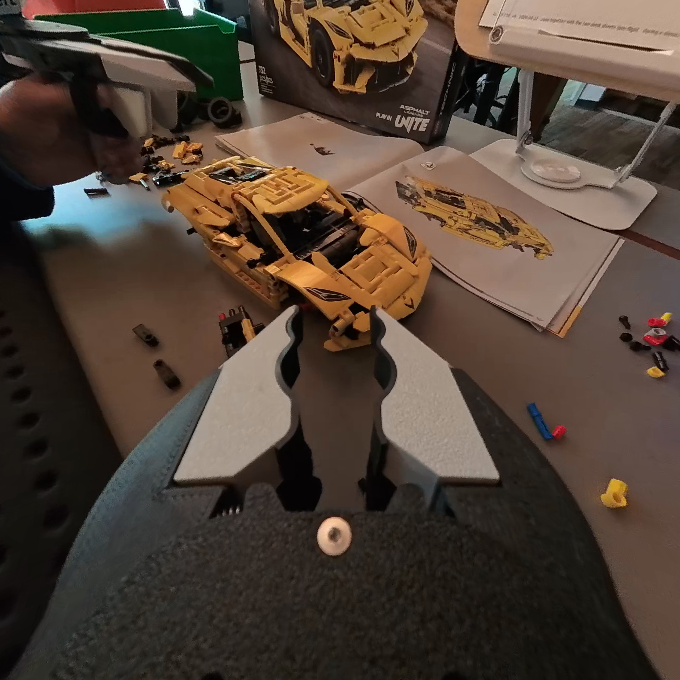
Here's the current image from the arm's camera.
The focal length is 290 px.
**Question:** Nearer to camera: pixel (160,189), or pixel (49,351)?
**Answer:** pixel (49,351)

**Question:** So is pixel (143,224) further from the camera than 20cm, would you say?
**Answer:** yes

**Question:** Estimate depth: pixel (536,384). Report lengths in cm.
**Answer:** 20.9cm

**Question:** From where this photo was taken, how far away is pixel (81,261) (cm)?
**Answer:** 27.7cm

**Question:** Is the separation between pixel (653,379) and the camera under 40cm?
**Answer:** yes

